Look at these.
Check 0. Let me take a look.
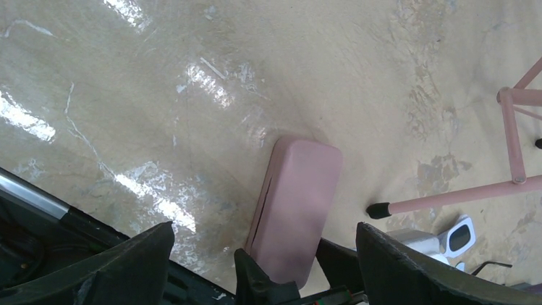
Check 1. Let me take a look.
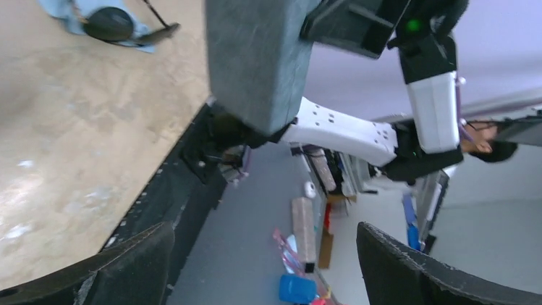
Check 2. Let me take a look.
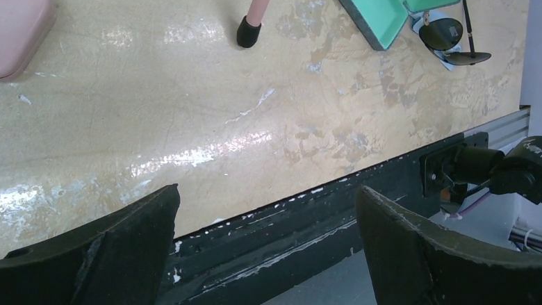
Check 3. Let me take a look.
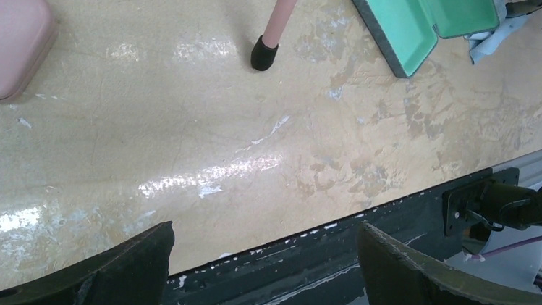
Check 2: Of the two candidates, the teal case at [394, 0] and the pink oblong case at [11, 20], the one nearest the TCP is the pink oblong case.
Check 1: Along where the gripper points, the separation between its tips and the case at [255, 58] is 9.6 cm.
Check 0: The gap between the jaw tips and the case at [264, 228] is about 15.6 cm.
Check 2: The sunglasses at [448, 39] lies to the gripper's right.
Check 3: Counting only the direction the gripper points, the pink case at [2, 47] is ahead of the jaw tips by 8.5 cm.
